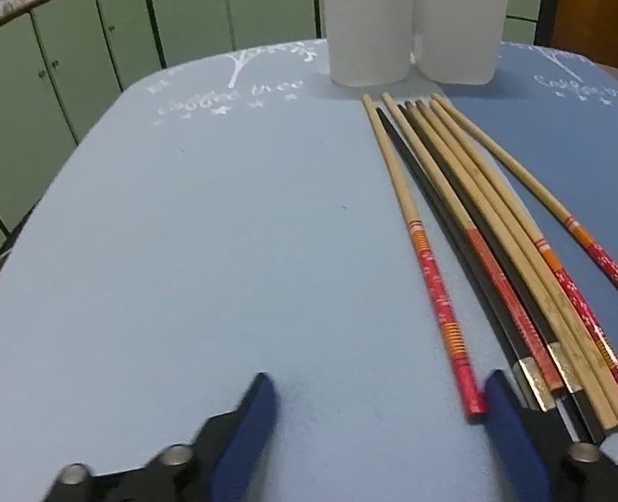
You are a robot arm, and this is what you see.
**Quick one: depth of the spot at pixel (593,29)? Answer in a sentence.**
It's about 169.4 cm away.

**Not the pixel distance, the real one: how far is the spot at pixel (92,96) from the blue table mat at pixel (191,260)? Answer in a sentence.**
It's about 172.0 cm.

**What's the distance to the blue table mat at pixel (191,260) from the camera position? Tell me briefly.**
17.2 cm or so.

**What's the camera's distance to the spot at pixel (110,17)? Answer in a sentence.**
That's 142.4 cm.

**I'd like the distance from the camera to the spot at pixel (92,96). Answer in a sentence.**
It's about 142.8 cm away.

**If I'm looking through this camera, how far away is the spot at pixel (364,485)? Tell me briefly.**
9.6 cm from the camera.

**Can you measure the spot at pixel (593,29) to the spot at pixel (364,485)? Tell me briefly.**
286.8 cm

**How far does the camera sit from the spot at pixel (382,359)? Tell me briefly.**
Roughly 12.5 cm from the viewpoint.

